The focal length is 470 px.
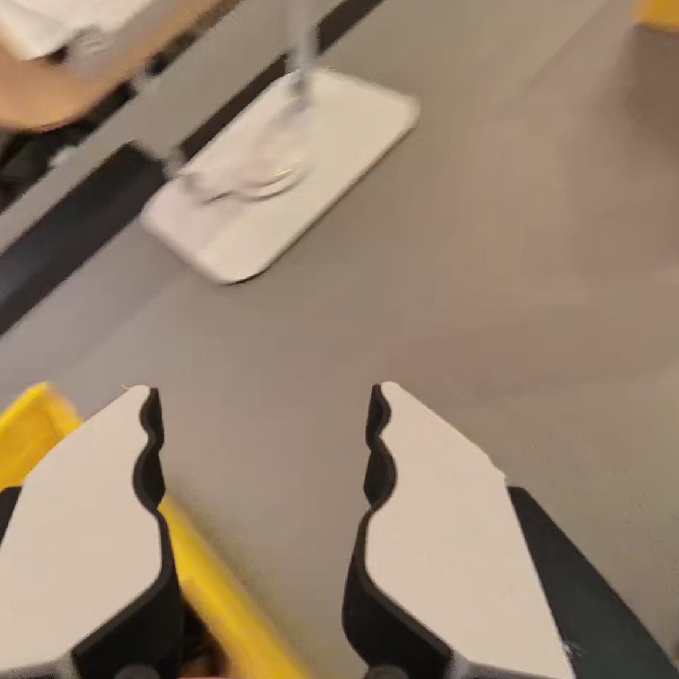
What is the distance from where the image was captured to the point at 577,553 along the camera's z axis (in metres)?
0.078

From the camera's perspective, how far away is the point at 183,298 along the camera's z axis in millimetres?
406

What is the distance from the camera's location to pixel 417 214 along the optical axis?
0.398 metres

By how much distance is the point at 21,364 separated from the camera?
407mm

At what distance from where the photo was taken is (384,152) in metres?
0.442

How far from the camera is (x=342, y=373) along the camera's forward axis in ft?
1.095

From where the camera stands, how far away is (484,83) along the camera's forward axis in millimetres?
460

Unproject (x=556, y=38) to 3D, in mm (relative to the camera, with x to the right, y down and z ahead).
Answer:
(166, -232, 468)

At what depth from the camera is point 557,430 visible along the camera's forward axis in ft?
0.938

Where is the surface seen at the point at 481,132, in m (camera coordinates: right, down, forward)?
(0.104, -0.153, 0.429)

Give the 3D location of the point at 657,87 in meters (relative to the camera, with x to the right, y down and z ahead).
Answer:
(0.216, -0.167, 0.413)

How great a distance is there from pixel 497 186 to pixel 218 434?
0.274m

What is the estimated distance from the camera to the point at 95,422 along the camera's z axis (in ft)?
0.323
